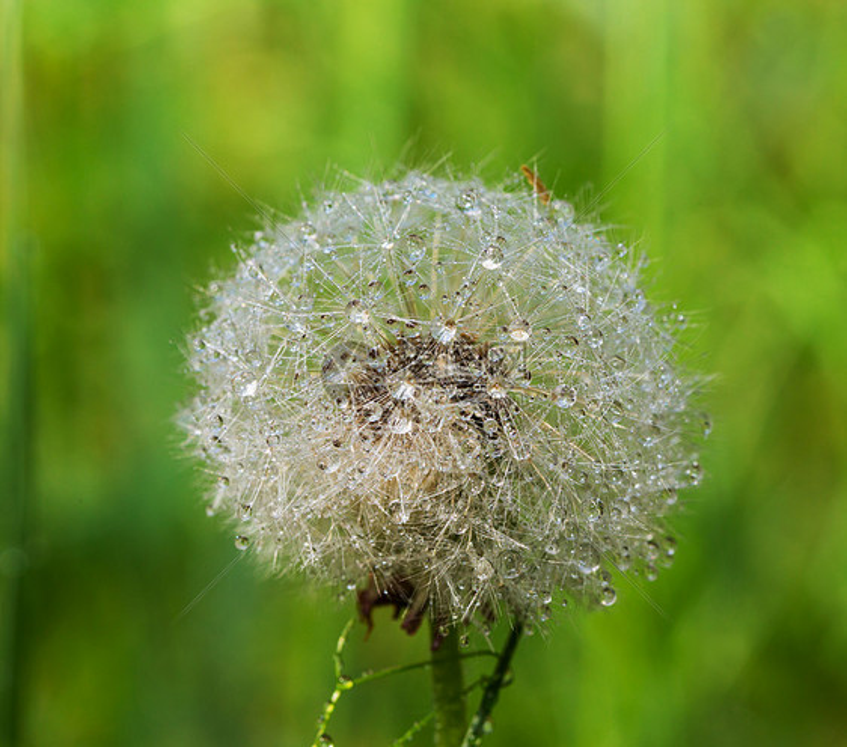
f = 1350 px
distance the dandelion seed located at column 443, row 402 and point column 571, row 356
13 millimeters
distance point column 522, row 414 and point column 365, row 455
13 millimeters
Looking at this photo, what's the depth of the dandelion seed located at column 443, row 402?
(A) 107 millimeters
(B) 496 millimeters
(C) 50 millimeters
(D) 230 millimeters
A
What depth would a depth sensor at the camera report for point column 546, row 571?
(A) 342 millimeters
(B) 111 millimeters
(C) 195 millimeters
B
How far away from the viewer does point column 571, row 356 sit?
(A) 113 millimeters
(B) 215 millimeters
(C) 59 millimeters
A
